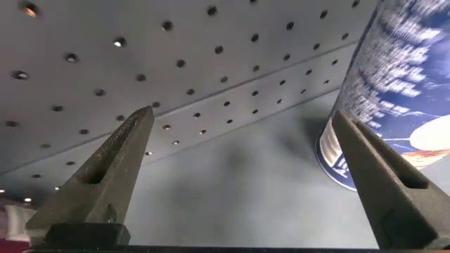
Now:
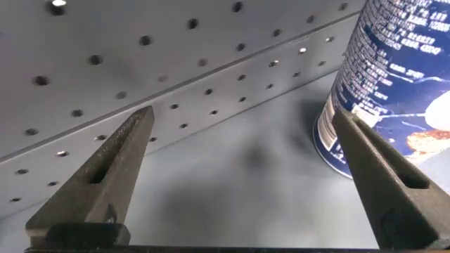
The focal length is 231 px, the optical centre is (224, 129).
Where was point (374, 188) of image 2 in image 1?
on the gripper
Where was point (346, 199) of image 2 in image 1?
hidden
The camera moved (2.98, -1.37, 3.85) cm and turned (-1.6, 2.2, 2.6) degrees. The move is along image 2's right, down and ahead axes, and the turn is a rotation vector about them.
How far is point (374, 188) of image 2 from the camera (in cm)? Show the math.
Match in image 1: it moves with the camera, so can't triangulate
Depth by eye ≈ 9.0 cm
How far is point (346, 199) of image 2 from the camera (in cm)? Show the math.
Match in image 1: hidden, so can't triangulate
Depth by eye ≈ 14.7 cm
